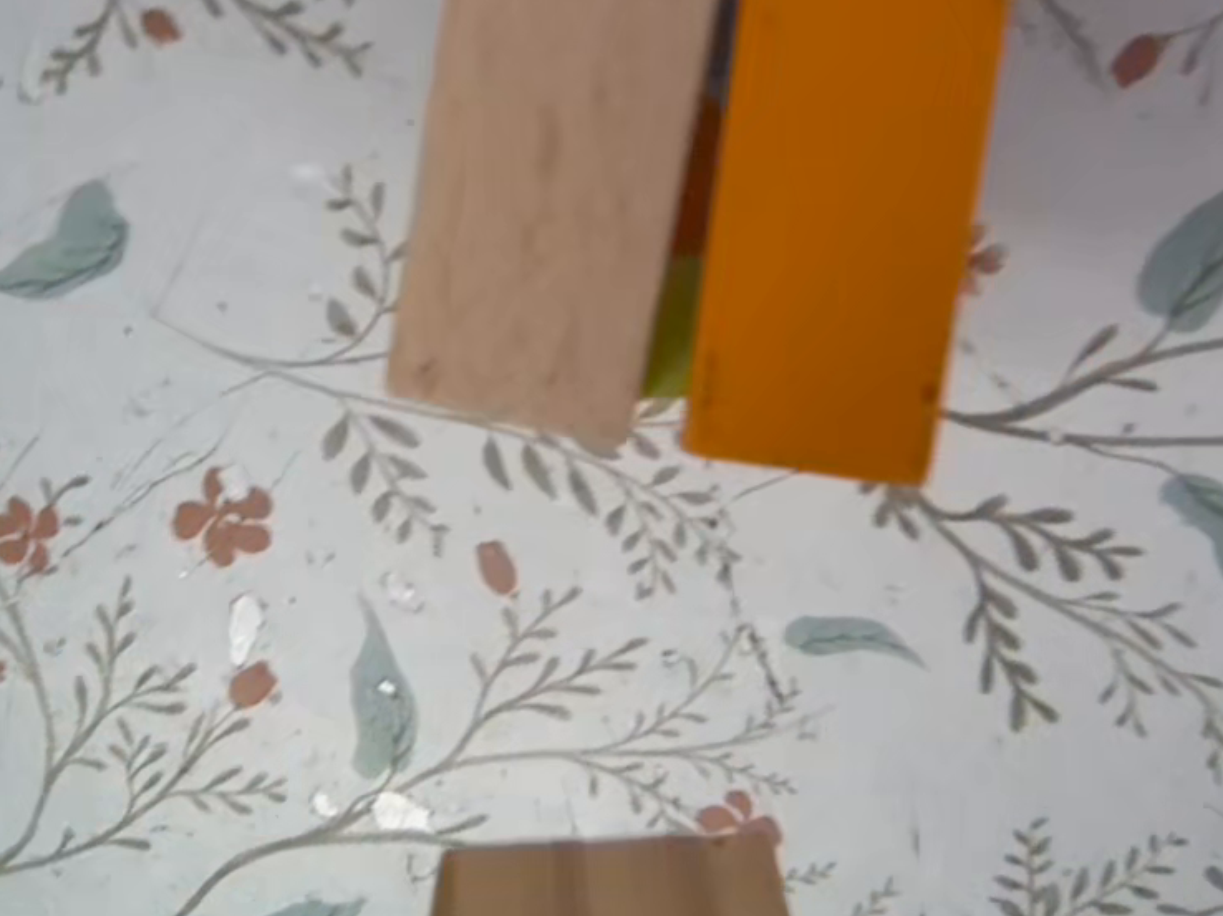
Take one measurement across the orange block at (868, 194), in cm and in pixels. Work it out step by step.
Physical size ≈ 2.9 cm
Edges: (716, 172), (974, 210)
Apparent size = sqrt((974 - 716)^2 + (210 - 172)^2) = 261 px
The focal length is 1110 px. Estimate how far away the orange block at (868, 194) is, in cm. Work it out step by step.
Distance from the camera = focal length * physical size / apparent size = 1110 * 2.9 / 261 = 12.3 cm
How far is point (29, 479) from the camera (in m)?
0.194
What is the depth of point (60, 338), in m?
0.189
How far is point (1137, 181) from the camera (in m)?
0.178
